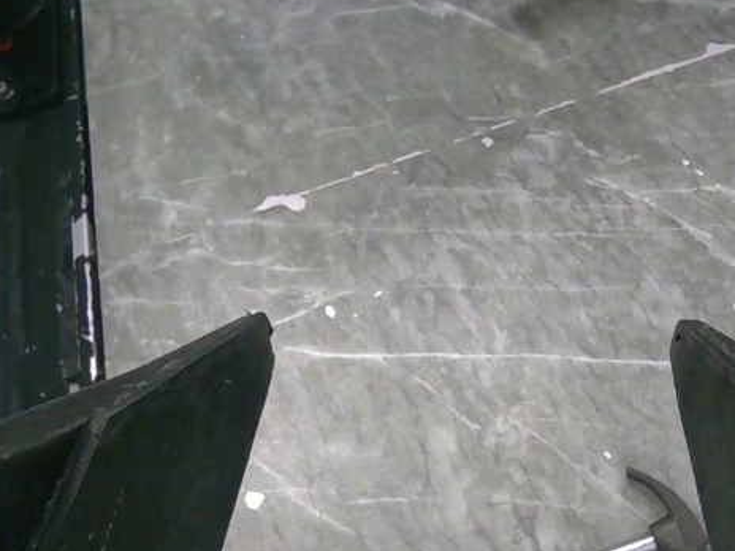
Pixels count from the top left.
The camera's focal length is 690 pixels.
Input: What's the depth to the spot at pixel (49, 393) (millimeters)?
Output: 431 millimeters
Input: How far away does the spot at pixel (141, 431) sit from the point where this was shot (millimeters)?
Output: 104 millimeters
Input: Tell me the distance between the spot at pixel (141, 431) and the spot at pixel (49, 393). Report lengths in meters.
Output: 0.360 meters
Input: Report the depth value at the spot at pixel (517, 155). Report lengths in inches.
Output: 16.4 inches
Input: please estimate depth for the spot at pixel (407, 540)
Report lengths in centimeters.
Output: 34.3 centimeters
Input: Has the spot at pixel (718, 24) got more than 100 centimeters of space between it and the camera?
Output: no
